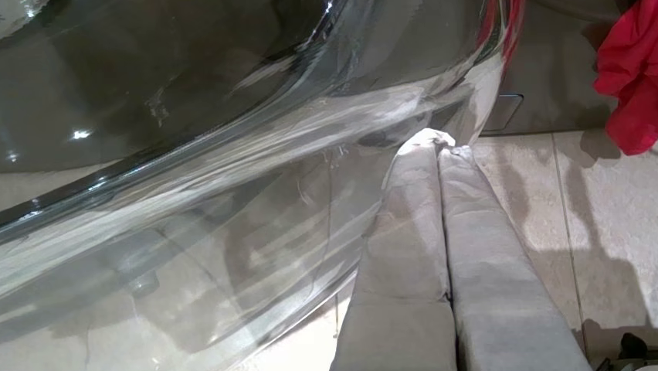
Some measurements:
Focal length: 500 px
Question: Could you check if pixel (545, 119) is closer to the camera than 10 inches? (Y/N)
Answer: N.

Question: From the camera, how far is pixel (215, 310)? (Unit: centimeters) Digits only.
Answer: 74.4

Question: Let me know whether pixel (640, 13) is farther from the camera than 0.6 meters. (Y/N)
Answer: N.

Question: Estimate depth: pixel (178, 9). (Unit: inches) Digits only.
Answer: 19.2

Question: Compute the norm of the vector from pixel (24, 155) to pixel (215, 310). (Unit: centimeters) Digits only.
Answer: 36.4

